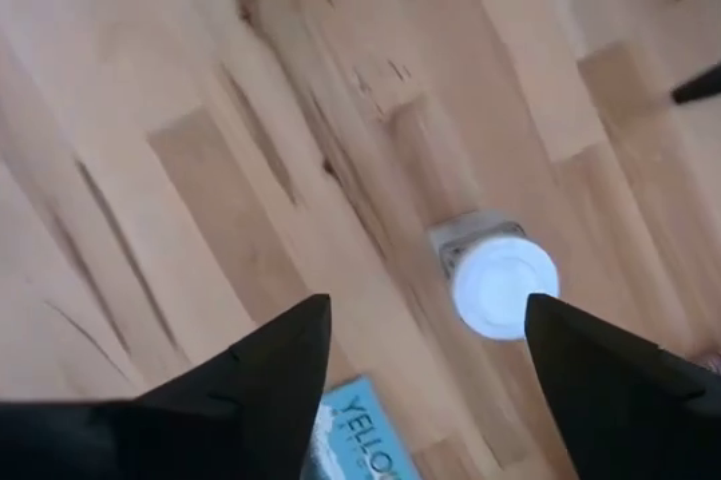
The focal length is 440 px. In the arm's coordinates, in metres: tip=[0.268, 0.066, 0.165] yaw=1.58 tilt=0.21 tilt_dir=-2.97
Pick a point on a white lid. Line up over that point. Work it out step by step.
White lid: pixel (504, 269)
Going straight down, the gripper lands at: (419, 224)
Error right in the picture ≈ 0.033 m
Error up in the picture ≈ -0.006 m
Picture right, in the arm's axes = (cos(yaw), sin(yaw)) = (cos(1.58), sin(1.58)) = (-0.009, 1.000)
Picture up, in the arm's axes = (-sin(yaw), cos(yaw)) = (-1.000, -0.009)
Move = error right × picture right + error up × picture up = 0.033 × (-0.009, 1.000) + (-0.006) × (-1.000, -0.009) = (0.006, 0.033) m
Goal = tip + move = (0.268, 0.066) + (0.006, 0.033) = (0.274, 0.099) m
Length of the move = √(0.006² + 0.033²) = 0.034 m
Lined up before moving (within 0.02 m)? 0.034 ≥ 0.02, so no
